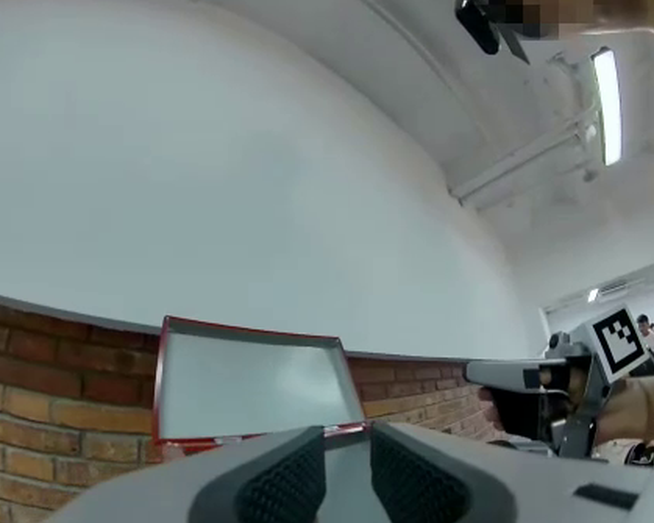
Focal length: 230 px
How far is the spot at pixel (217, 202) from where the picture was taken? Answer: 51.9 cm.
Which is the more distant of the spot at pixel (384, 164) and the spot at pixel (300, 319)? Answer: The spot at pixel (384, 164).
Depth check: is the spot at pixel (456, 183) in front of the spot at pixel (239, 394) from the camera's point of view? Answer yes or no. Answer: No.
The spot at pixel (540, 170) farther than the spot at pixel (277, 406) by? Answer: 164.6 cm.
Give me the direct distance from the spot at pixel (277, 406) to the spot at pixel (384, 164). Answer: 119.0 cm.
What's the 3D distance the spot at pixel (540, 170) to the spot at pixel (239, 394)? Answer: 322.4 cm.
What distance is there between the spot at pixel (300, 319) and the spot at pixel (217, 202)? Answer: 32.4 cm.
